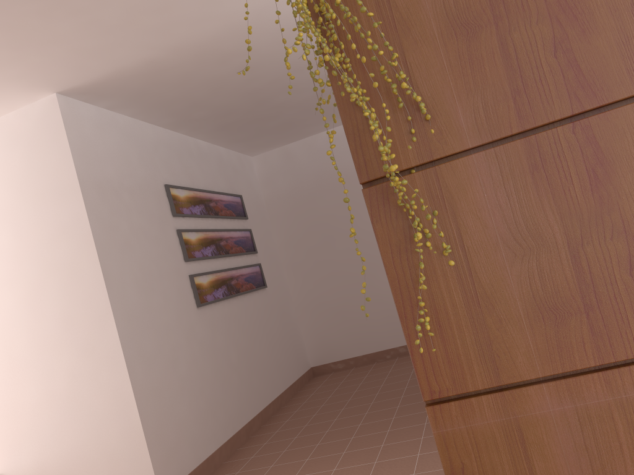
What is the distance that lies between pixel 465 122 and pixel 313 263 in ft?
16.5

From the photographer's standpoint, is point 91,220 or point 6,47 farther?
point 91,220

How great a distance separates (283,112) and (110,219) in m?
2.01

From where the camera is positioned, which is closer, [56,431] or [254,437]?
[56,431]

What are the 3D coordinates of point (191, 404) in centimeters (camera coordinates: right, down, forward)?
(-82, 110, 361)

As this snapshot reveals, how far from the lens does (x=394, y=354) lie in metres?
5.69

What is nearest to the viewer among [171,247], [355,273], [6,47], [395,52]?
[395,52]

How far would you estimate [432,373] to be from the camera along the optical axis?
3.14 feet

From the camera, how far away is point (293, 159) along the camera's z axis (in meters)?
5.97

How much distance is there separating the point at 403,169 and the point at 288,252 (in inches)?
199

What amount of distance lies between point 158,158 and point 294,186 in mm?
2070

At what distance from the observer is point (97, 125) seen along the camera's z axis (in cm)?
351

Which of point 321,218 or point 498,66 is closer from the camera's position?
point 498,66

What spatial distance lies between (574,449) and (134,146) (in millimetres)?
3543

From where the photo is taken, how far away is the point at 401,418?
11.8ft

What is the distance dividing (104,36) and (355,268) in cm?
364

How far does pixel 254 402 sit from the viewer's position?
14.6 ft

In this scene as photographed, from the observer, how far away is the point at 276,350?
518cm

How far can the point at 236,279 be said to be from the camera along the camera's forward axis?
479 cm

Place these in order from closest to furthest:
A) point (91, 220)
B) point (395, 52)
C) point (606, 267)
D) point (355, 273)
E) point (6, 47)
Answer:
point (606, 267), point (395, 52), point (6, 47), point (91, 220), point (355, 273)

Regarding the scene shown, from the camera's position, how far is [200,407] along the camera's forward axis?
370 cm

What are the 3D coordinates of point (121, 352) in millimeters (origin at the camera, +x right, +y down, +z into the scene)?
(-1112, 655, 3116)

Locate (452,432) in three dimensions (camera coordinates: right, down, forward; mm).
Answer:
(234, 337, 948)
